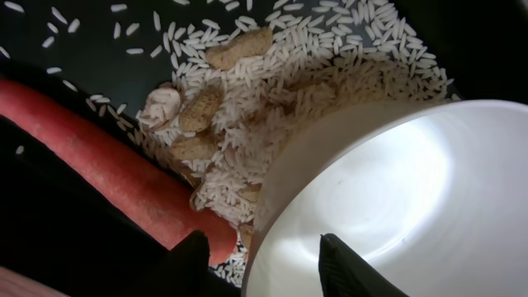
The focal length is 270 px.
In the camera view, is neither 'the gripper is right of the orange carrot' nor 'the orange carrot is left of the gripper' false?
Yes
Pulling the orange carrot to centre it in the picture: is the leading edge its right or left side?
Right
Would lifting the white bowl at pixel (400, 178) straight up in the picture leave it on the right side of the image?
Yes
